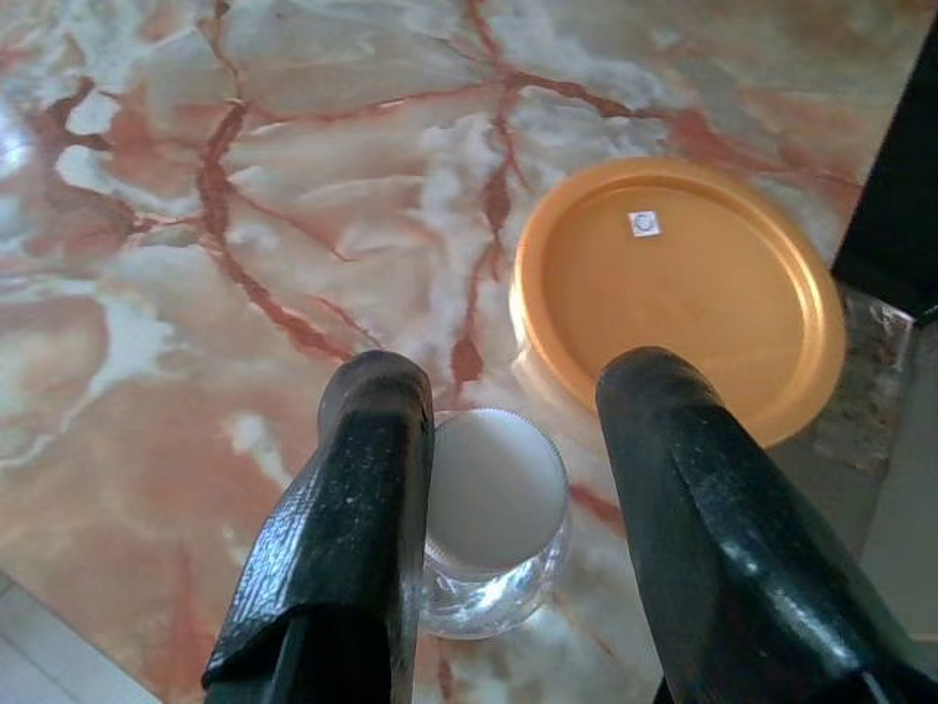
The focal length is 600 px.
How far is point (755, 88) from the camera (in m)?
0.37
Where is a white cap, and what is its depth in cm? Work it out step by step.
Pixel: (496, 512)
Edge pixels: (490, 573), (506, 411)
Span in pixels = sqrt((506 - 490)**2 + (573 - 411)**2) = 163 px
Real span ~ 2.7 cm
Depth = focal length * real span / span in pixels = 600 * 2.7 / 163 = 9.9 cm
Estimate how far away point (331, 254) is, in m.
0.29
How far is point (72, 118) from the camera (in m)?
0.31
